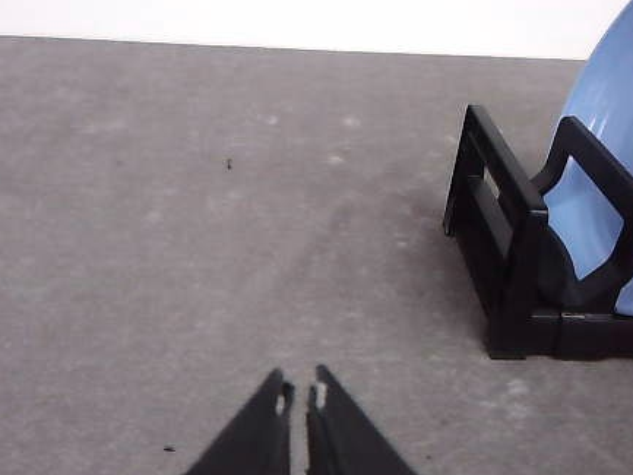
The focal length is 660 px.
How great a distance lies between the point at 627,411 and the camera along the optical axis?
290 millimetres

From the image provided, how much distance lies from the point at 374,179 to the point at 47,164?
0.745 feet

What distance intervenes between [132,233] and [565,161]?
24.8cm

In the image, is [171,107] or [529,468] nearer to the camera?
[529,468]

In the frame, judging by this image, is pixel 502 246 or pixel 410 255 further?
pixel 410 255

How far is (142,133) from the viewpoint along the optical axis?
509mm

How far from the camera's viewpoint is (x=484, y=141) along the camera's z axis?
1.131 ft

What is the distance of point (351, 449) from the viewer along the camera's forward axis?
94mm

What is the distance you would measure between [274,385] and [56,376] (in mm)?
202

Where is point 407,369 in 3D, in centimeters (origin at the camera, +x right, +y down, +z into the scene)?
(4.1, 6.0, 30.3)

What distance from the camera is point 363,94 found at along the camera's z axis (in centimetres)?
60.9

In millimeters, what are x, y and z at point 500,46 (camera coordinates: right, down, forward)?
(198, -206, 720)

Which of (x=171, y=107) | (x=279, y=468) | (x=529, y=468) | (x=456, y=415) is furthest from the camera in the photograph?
(x=171, y=107)

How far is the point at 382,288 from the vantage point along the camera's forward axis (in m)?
0.354

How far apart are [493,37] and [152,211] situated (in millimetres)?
466

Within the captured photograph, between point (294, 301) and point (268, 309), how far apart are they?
15mm

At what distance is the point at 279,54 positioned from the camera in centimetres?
69.9

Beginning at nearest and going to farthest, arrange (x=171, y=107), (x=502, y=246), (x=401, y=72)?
(x=502, y=246) → (x=171, y=107) → (x=401, y=72)

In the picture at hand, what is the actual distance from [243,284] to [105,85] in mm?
330

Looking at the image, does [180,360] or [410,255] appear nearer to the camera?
[180,360]

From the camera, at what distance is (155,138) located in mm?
504

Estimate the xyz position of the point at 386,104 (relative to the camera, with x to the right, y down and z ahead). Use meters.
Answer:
(0.062, -0.118, 0.589)

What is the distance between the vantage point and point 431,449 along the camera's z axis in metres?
0.266
